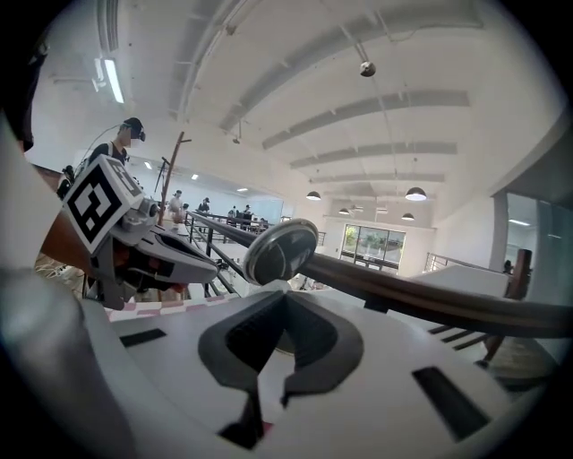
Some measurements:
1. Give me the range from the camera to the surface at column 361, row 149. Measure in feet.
12
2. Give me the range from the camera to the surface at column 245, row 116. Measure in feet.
9
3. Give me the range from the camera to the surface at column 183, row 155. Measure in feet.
10
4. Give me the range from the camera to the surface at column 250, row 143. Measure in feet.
14
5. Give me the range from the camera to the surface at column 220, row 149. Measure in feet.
12
